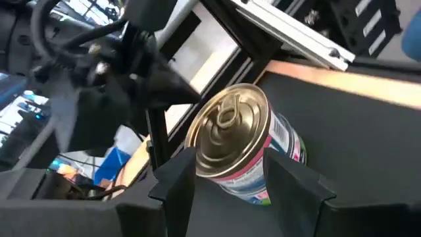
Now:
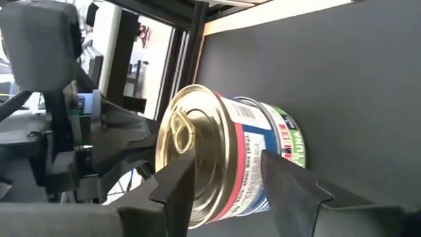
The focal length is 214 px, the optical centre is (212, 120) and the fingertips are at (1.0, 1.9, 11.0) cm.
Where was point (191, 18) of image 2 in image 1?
[262, 50]
